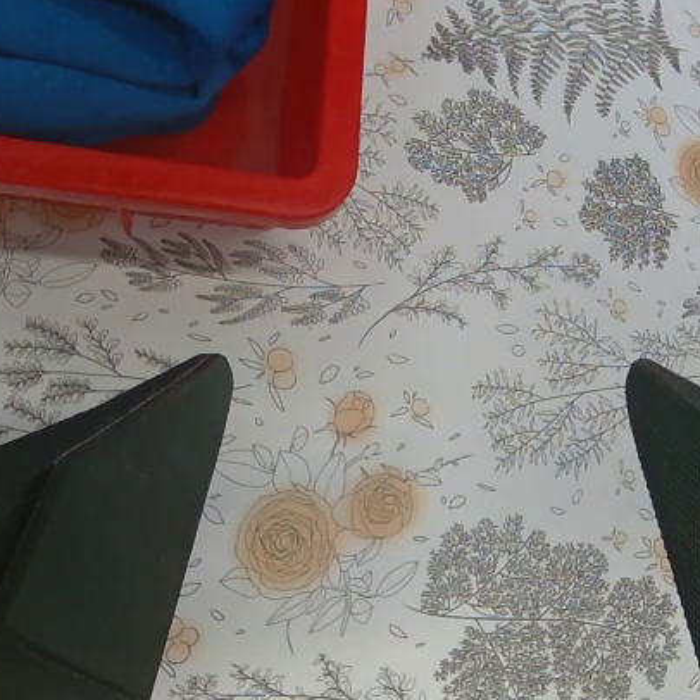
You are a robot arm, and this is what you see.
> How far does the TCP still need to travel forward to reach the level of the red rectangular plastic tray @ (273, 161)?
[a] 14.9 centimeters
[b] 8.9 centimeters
[a] 14.9 centimeters
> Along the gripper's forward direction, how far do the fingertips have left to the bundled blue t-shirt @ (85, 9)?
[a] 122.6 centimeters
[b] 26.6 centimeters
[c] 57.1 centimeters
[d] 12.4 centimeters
[d] 12.4 centimeters
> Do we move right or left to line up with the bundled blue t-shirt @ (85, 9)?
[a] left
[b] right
[a] left
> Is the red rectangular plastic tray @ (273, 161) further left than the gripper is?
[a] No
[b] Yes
[b] Yes
